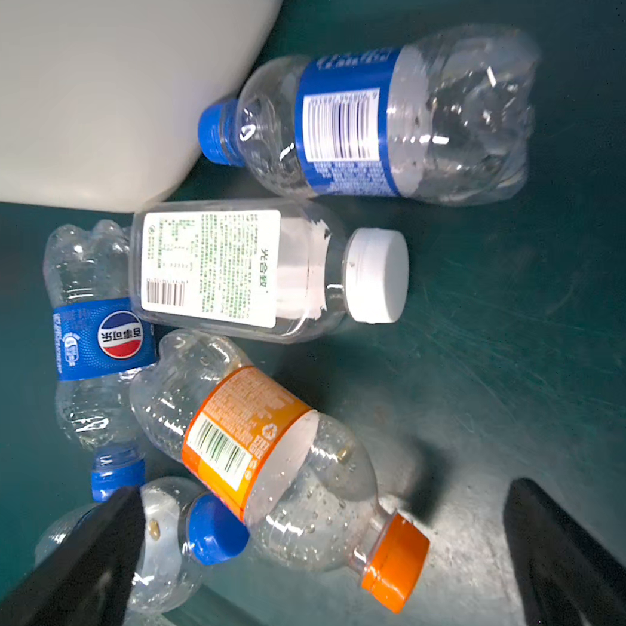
**Question:** how far to the white-labelled bottle at (241,268) from the fingertips
Use a full sentence.
**Answer:** Measured from the fingertips, the white-labelled bottle at (241,268) is 12.4 centimetres away.

**Question:** how much do we shift the wrist sideways to center the fingers on the orange cap at (392,571)
Use a full sentence.
**Answer:** The lateral move that lines the hand up with the orange cap at (392,571) is 3.3 centimetres right.

**Question:** What is the lateral distance, with direction, from the gripper tips to the blue-labelled bottle at (412,121)? Use a full sentence.
**Answer:** Laterally, the blue-labelled bottle at (412,121) lies away from the gripper tips by 3.8 centimetres right.

